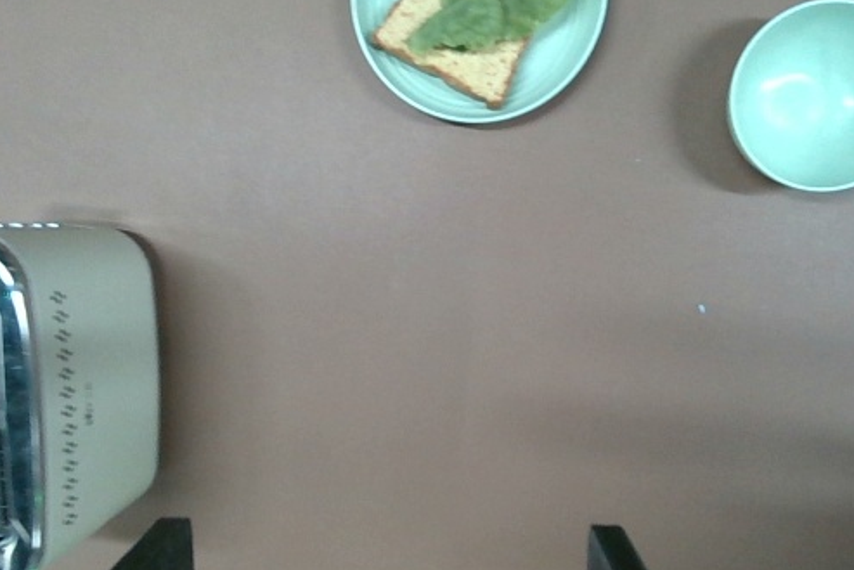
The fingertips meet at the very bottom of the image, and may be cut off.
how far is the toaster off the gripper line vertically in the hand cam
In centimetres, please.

up 2.2 centimetres

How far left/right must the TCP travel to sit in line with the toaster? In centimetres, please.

left 25.6 centimetres

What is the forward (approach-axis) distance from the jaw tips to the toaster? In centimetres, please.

26.5 centimetres

